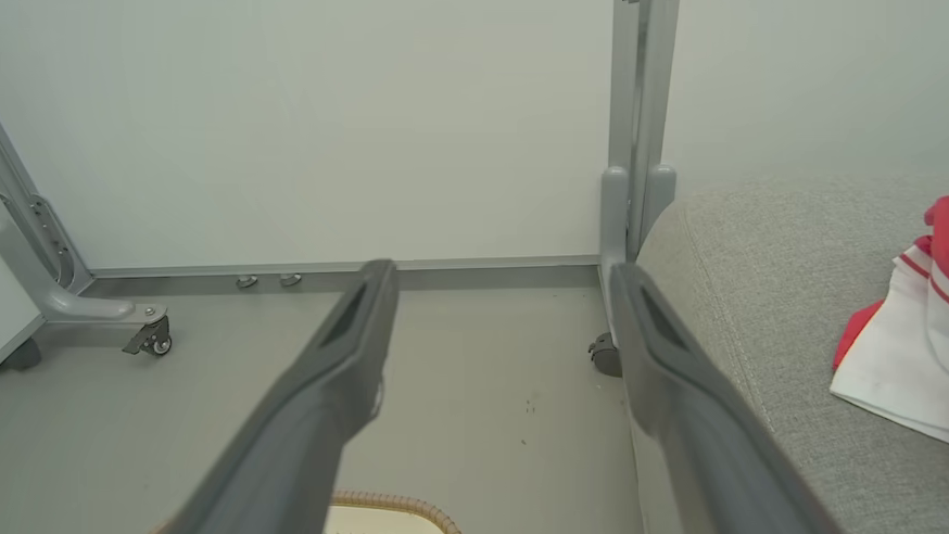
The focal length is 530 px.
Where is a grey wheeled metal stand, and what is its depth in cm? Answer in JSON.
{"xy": [65, 308], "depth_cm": 84.6}
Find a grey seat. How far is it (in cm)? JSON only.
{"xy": [766, 257], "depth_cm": 39.6}
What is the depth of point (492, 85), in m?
0.742
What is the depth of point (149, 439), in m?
0.736
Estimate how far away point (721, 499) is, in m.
0.064
